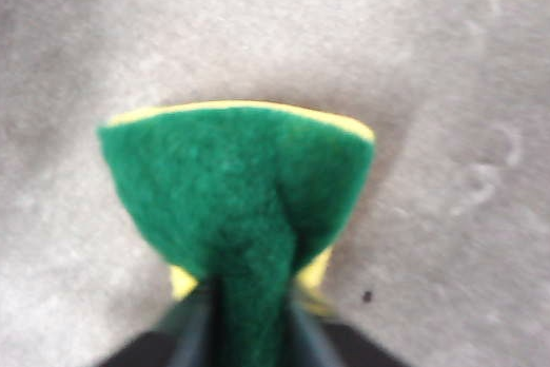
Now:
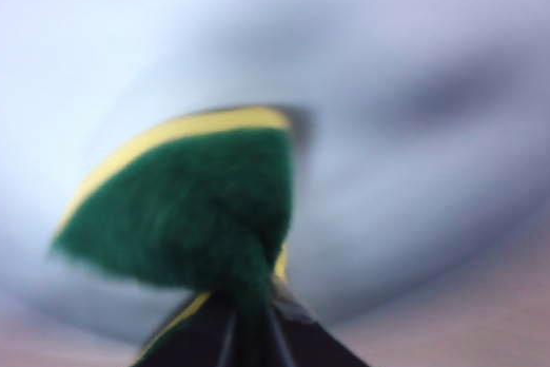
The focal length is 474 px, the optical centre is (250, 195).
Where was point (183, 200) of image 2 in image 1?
moved
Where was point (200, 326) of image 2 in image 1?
on the gripper
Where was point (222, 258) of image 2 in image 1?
moved
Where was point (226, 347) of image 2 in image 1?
on the gripper
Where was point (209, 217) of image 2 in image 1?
moved
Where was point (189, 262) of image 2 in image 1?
moved
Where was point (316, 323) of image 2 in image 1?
on the gripper
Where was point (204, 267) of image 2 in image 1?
moved
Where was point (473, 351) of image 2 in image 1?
out of view
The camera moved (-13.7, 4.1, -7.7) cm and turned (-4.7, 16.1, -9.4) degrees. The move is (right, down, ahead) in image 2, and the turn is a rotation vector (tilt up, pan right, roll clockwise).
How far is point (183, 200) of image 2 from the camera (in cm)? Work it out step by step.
Same point in image 1: it moved, so can't triangulate
Depth by eye ≈ 16.2 cm
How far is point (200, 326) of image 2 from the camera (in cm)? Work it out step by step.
Same point in image 1: it moves with the camera, so can't triangulate
Depth by eye ≈ 9.9 cm
